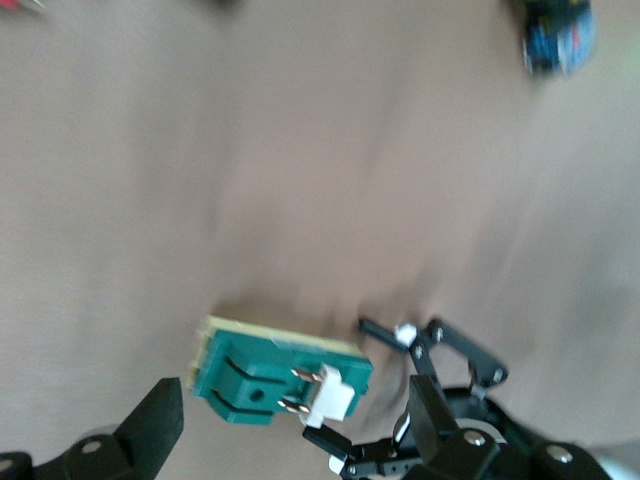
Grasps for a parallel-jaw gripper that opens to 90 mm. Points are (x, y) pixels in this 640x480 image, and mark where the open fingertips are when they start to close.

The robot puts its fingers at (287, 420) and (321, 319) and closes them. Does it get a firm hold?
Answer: Yes

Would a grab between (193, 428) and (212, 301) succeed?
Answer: No

